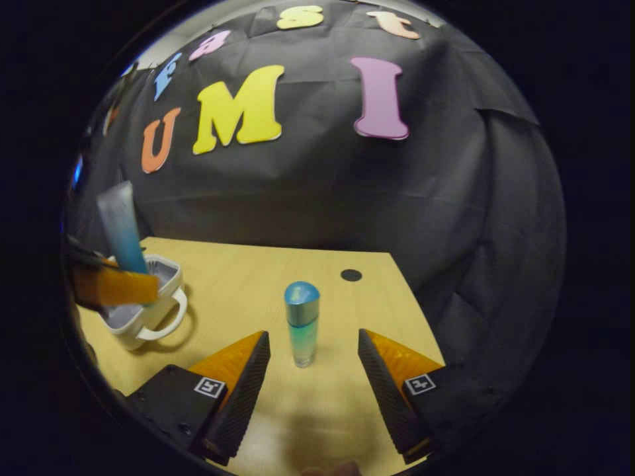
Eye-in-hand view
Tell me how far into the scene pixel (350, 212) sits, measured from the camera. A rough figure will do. Roughly 69 centimeters
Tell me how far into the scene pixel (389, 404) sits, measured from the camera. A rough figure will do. Roughly 7 centimeters
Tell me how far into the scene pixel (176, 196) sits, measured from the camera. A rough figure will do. Roughly 72 centimeters
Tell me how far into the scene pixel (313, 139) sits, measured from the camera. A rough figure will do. Roughly 61 centimeters
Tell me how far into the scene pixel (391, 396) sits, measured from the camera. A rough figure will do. Roughly 6 centimeters
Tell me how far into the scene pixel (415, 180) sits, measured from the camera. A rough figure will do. Roughly 63 centimeters
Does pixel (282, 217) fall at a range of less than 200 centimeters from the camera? Yes
